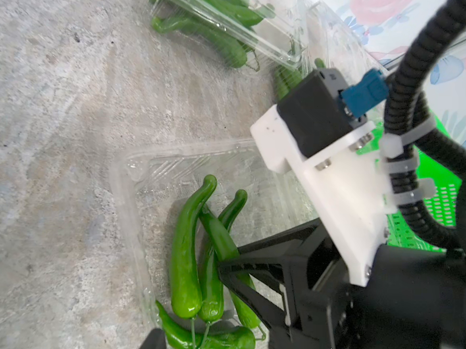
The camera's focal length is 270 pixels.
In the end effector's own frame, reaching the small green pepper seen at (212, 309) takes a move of 0.004 m to the left, 0.072 m down and 0.071 m forward.
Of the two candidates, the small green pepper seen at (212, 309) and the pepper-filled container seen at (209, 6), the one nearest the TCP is the small green pepper.
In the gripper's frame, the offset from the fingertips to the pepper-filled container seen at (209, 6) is 0.007 m to the left, 0.112 m up and 0.183 m forward.
